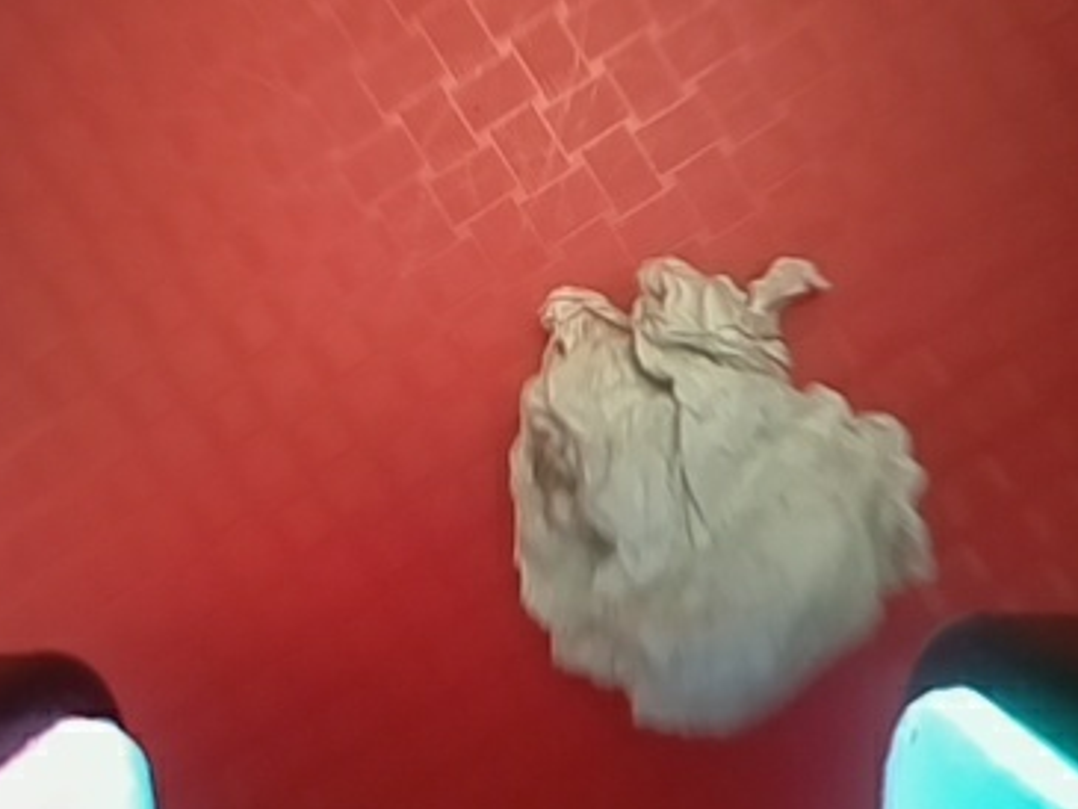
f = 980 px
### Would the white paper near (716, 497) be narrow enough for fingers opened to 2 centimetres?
Nope

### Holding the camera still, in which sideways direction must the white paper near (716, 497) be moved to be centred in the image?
left

